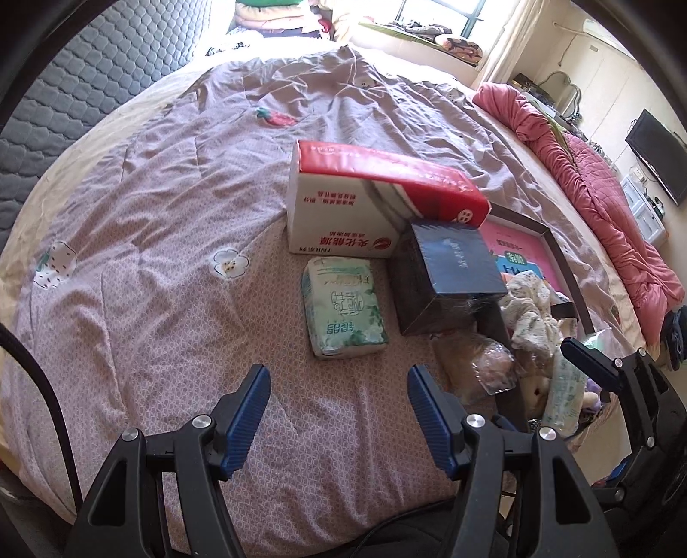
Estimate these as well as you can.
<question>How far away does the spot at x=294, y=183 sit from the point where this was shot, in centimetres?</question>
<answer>18.3cm</answer>
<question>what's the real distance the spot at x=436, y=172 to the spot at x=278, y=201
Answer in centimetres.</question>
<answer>16.5cm</answer>
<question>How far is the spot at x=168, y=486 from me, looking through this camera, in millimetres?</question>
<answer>114mm</answer>
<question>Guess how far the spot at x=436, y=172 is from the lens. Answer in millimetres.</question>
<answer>212mm</answer>
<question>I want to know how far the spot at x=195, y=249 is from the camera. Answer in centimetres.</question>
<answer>20.4cm</answer>
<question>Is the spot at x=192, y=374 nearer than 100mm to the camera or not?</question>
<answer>no</answer>
